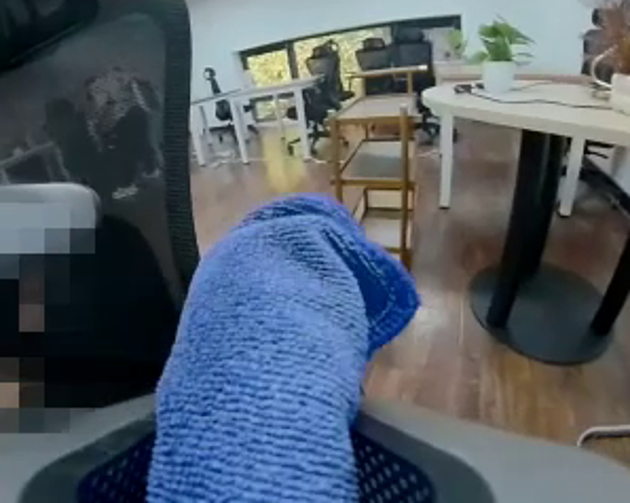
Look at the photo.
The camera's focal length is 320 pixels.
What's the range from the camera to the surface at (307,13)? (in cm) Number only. 392.6
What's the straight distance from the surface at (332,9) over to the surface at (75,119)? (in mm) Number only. 4798
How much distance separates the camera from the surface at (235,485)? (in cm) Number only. 5.0
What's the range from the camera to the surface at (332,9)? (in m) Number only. 3.825
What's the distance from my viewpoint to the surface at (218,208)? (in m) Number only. 2.293
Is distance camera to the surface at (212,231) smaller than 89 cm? No
